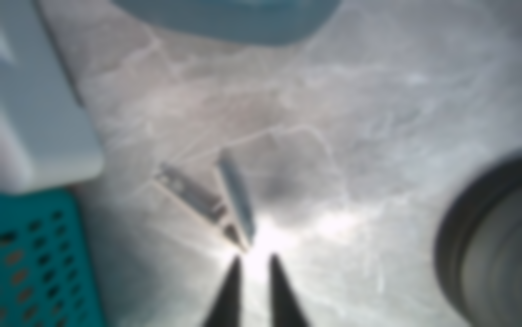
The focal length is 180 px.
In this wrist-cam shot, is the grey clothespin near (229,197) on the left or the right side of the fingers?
Left
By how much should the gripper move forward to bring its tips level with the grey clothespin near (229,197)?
Approximately 3.9cm
